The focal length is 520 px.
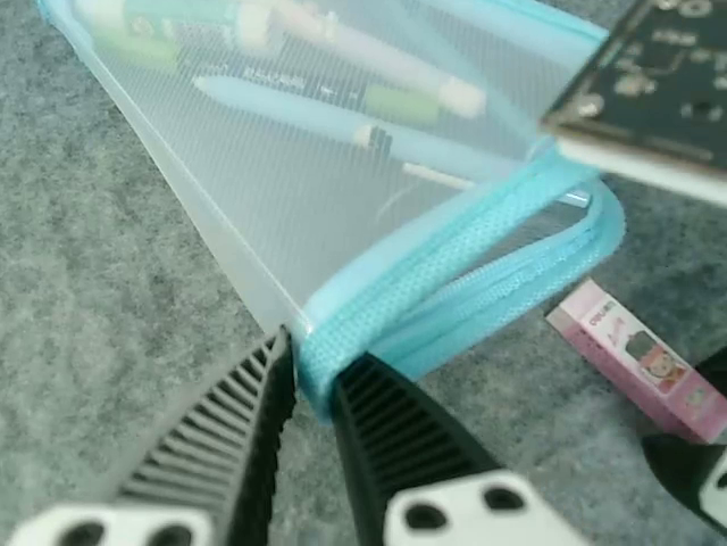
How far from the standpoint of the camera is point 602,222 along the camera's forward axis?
15.5 cm

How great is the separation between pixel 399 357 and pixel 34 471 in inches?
4.47

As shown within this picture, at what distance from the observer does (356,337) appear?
116 mm

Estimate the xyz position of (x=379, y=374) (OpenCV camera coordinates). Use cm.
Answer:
(0.5, 2.3, 11.0)

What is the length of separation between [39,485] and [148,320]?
5.6 centimetres

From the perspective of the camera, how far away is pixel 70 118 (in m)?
0.19

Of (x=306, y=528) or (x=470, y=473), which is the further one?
(x=306, y=528)

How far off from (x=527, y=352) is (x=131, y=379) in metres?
0.13

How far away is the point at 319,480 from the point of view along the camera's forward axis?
152mm

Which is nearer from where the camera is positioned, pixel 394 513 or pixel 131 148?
pixel 394 513

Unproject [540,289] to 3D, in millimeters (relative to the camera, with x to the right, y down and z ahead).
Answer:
(54, 6, 149)

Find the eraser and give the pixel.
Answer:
(636,358)

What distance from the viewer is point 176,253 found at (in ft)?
0.57

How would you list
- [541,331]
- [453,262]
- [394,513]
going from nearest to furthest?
1. [394,513]
2. [453,262]
3. [541,331]

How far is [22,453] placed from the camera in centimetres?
15.4

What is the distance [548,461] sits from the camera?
15.9cm

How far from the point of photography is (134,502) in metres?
0.08

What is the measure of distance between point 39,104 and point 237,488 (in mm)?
181
